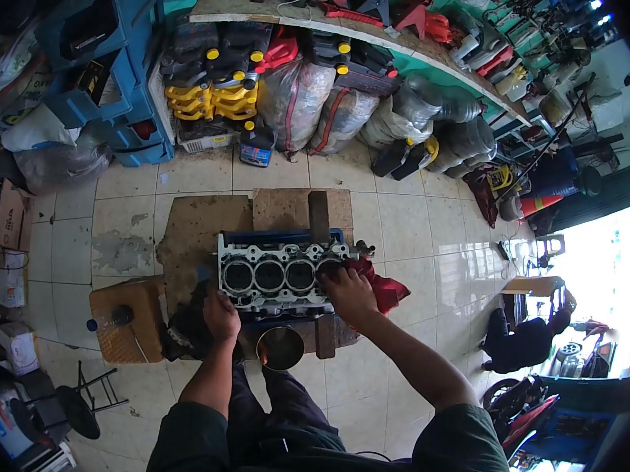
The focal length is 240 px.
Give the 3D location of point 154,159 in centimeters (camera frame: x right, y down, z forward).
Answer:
(-90.5, -43.4, 109.9)

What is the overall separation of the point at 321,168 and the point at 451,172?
124.6cm

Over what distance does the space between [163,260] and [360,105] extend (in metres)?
1.144

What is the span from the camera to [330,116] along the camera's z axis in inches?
47.35

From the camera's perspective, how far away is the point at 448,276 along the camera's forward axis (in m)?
1.703

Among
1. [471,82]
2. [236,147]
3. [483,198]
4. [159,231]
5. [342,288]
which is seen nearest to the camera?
[342,288]

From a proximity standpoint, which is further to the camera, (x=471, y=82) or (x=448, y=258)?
(x=448, y=258)

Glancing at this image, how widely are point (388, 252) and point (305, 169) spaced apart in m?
0.733

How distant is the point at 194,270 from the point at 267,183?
0.743 m

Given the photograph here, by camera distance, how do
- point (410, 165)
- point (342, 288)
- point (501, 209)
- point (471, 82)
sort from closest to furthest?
1. point (342, 288)
2. point (471, 82)
3. point (410, 165)
4. point (501, 209)

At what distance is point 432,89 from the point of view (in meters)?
1.201

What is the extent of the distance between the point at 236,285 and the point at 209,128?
35.08 inches

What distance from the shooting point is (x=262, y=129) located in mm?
1042

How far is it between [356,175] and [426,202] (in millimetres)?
629

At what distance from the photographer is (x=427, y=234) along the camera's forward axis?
1.672 meters

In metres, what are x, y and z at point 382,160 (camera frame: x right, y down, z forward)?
(0.437, -0.488, 1.468)

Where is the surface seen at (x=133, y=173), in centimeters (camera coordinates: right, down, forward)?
(-105.8, -36.4, 108.5)

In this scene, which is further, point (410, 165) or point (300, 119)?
point (410, 165)

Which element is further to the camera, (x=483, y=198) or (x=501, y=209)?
(x=501, y=209)

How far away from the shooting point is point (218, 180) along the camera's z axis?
1258 millimetres

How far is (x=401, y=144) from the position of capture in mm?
1420

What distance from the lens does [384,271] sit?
1476 mm

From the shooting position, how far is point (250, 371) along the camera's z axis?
1179mm
